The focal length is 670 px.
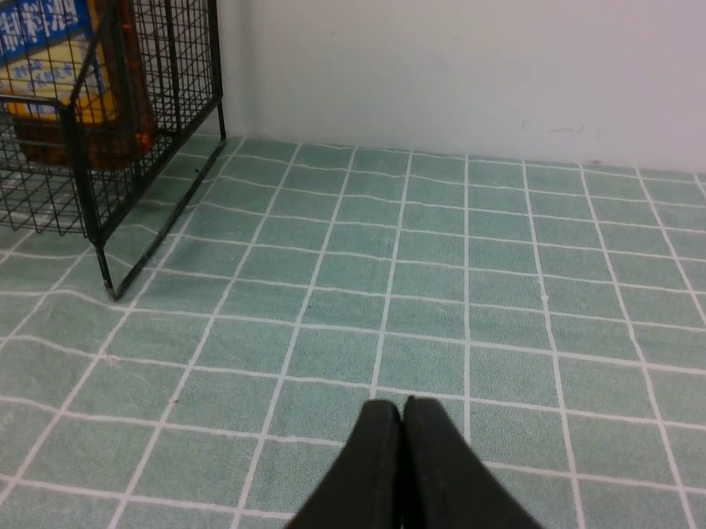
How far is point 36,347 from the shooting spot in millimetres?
360

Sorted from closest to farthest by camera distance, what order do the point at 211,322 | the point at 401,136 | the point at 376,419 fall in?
the point at 376,419 → the point at 211,322 → the point at 401,136

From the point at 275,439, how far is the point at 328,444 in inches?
0.97

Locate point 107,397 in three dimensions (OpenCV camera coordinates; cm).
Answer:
(-12.0, 6.5, 33.0)

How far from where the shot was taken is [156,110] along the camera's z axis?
502 mm

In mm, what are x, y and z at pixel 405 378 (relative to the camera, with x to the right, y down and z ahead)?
(27, 60, 346)

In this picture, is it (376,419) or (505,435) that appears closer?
(376,419)

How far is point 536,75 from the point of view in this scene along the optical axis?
0.539 meters

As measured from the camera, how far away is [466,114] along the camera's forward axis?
567 mm

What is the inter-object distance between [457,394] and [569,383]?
61mm

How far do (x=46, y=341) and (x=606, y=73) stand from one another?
0.446 m

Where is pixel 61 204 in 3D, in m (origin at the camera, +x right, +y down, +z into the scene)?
(-0.207, -0.043, 0.487)

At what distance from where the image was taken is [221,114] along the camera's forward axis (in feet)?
1.947

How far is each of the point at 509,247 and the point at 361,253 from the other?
0.340 ft

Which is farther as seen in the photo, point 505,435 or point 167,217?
point 167,217

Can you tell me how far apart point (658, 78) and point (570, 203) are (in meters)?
0.125

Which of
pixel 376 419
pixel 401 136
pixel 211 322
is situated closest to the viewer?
pixel 376 419

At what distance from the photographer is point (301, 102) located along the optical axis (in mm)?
583

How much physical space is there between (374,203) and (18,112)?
249mm

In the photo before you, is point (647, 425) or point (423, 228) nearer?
point (647, 425)

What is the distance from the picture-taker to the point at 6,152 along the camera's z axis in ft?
1.808

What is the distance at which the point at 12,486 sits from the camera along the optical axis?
0.932ft

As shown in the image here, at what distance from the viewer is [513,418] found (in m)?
0.324
